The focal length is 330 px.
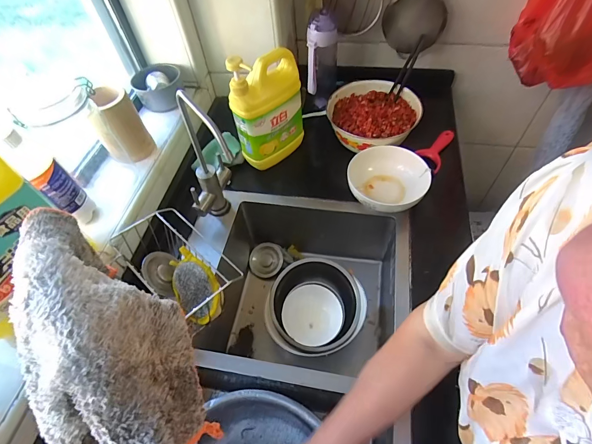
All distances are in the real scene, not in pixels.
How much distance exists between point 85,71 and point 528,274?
910 mm

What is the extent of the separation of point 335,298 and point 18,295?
0.539 m

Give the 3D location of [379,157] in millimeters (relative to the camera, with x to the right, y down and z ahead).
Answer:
(170, -132, 679)

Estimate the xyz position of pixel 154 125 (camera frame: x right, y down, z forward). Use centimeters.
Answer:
(-31.7, -21.6, 74.4)

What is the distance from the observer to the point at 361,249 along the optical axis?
76.7 cm

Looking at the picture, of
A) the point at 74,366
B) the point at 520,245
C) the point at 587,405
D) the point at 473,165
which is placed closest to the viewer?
the point at 74,366

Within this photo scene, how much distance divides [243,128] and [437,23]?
20.05 inches

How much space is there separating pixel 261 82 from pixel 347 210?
0.962 ft

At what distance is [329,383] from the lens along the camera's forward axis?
0.493 metres

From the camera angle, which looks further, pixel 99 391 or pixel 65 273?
pixel 65 273

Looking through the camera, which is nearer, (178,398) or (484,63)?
(178,398)

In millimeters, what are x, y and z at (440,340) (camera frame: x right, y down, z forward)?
(163, 133, 375)

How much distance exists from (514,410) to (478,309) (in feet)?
0.283

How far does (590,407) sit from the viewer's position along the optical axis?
0.699ft

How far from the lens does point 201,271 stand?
507 mm

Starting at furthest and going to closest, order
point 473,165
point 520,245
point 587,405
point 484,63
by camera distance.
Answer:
point 473,165, point 484,63, point 520,245, point 587,405

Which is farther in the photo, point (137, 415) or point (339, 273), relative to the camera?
point (339, 273)

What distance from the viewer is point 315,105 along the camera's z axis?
2.793ft

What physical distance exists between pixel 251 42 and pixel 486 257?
0.708 m

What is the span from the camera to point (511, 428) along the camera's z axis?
0.290 meters

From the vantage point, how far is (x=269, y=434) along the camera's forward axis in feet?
2.009

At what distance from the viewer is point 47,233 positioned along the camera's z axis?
25.7cm

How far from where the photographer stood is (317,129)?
86.0cm
